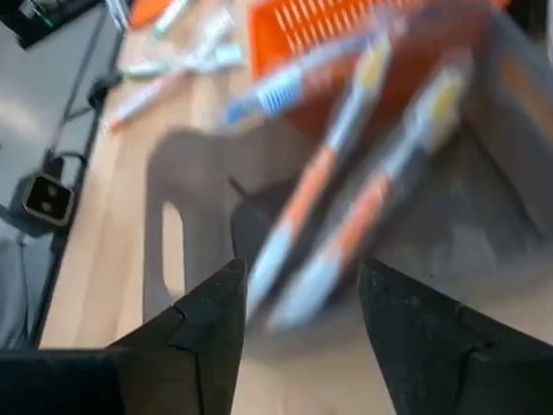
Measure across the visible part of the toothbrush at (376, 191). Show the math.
Physical size ≈ 17.8 cm
Edges: (273, 330), (468, 70)
Size in pixels = √((468 - 273)² + (330 - 70)²) = 325 px
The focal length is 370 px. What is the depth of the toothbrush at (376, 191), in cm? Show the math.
Depth = focal length × physical size / size in pixels = 370 × 17.8 / 325 = 20.3 cm
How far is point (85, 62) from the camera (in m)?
2.57
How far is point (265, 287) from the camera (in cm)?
23.1
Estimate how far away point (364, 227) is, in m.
0.21
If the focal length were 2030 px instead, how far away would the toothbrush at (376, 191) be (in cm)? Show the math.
Depth = focal length × physical size / size in pixels = 2030 × 17.8 / 325 = 111.2 cm
